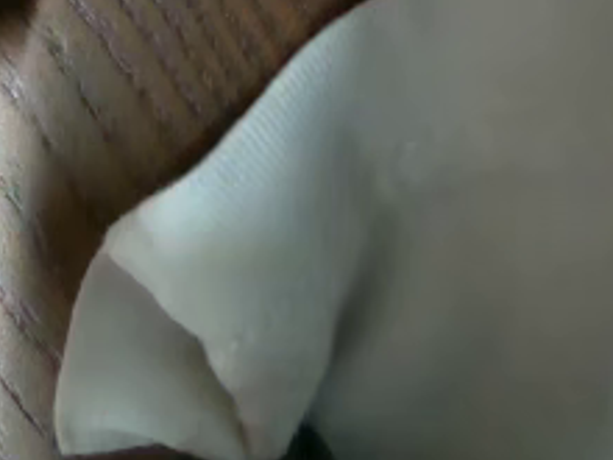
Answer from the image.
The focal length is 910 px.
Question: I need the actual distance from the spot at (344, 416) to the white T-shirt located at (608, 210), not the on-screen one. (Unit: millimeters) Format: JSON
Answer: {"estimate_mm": 34}

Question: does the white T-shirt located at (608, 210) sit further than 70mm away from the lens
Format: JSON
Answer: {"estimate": true}

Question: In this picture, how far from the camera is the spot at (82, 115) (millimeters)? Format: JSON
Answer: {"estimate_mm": 86}

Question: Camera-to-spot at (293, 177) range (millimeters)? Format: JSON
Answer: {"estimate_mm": 87}

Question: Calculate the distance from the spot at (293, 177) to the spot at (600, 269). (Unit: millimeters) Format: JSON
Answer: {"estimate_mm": 33}

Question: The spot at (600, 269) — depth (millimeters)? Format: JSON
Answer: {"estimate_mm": 95}

